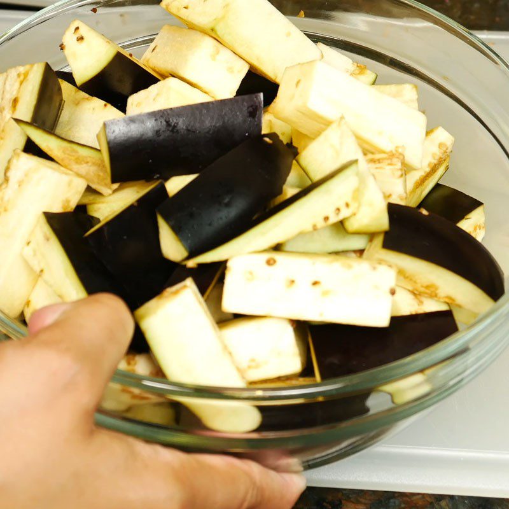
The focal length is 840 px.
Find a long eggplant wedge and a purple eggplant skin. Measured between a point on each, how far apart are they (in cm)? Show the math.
Long eggplant wedge: at (309, 288), depth ≈ 35.0 cm
Purple eggplant skin: at (179, 138), depth ≈ 37.4 cm
Gap across the image ≈ 8.6 cm
Depth gap = 37.4 - 35.0 = 2.4 cm
Total distance = sqrt(gap across the image^2 + depth gap^2) = sqrt(8.6^2 + 2.4^2) = 8.9 cm
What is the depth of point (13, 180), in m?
0.376
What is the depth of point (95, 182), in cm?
39.6
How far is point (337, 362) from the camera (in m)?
0.342
